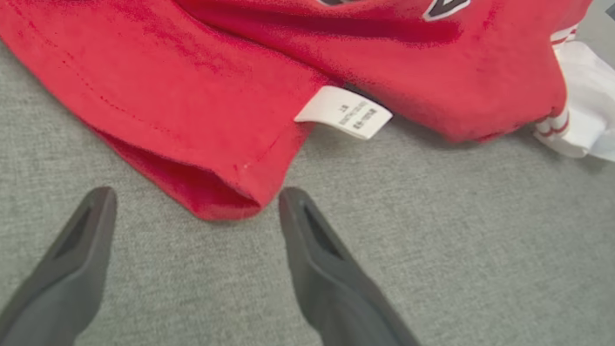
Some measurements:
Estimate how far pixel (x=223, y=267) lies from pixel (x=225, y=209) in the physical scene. 0.019 m.
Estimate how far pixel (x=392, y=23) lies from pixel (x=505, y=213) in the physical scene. 0.101 m.
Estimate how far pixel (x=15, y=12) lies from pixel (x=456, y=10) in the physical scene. 0.197 m.
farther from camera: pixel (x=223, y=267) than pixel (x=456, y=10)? No.
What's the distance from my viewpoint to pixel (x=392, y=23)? 0.201 m.
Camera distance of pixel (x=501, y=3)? 0.253 m.
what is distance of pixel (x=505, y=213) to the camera 0.217 m.
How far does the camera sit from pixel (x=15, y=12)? 0.136 m.
